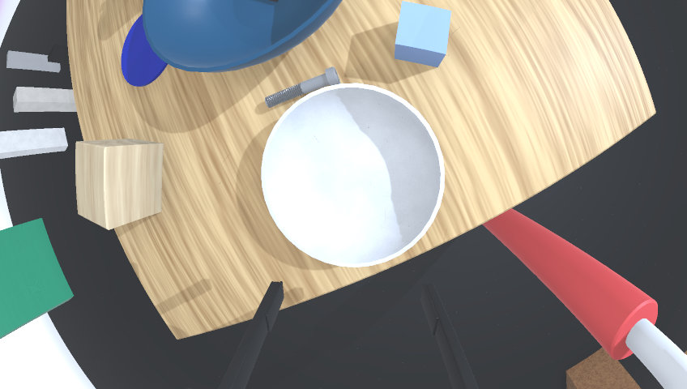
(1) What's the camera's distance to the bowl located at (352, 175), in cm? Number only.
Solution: 21.9
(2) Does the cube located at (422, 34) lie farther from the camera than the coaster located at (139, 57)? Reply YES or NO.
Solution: NO
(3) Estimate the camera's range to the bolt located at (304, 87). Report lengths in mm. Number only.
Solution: 204
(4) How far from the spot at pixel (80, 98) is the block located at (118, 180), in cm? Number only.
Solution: 23.2
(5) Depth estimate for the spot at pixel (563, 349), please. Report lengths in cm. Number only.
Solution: 101.9
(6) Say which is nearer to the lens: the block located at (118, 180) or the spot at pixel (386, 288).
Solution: block located at (118, 180)
